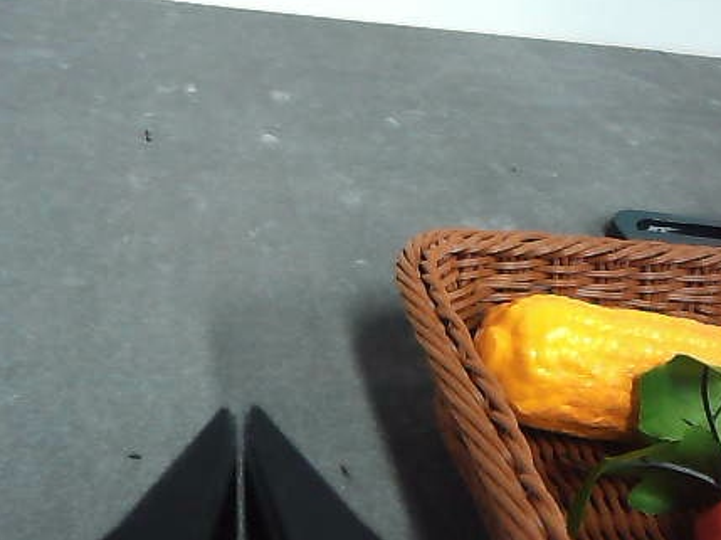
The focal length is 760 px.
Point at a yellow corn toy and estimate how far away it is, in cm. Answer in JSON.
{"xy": [570, 357], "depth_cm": 25.6}
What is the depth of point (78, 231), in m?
0.378
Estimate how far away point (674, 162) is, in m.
0.557
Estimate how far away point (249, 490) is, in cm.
10.3
